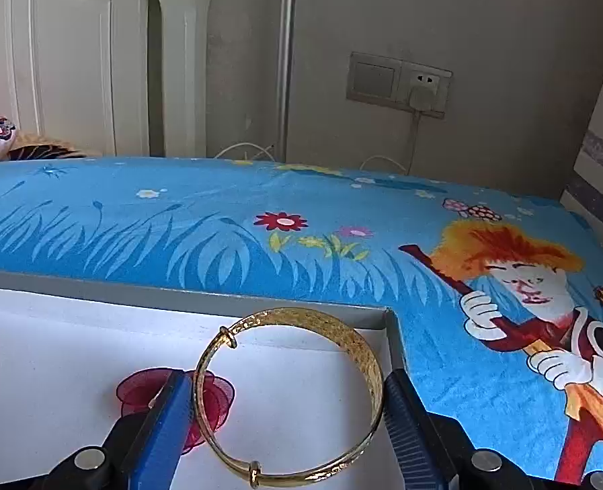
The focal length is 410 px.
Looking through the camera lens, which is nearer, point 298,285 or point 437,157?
point 298,285

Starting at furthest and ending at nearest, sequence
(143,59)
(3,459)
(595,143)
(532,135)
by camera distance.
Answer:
(143,59), (532,135), (595,143), (3,459)

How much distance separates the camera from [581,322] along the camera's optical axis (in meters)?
0.251

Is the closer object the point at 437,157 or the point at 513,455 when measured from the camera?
the point at 513,455

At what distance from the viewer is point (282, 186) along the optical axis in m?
0.385

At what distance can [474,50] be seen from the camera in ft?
1.976

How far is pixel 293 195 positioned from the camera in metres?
0.374

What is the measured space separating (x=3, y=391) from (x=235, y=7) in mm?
709

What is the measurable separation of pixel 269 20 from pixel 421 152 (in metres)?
0.358

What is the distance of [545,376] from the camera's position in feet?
0.673

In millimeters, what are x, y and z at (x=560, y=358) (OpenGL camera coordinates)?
(165, -68, -219)

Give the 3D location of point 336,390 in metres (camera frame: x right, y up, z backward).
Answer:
(0.017, -0.068, -0.187)

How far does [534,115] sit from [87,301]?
0.722 m

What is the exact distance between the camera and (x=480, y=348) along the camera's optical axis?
0.739ft

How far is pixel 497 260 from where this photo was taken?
0.311 meters

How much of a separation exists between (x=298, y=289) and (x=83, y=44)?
766 millimetres

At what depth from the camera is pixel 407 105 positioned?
0.679 metres
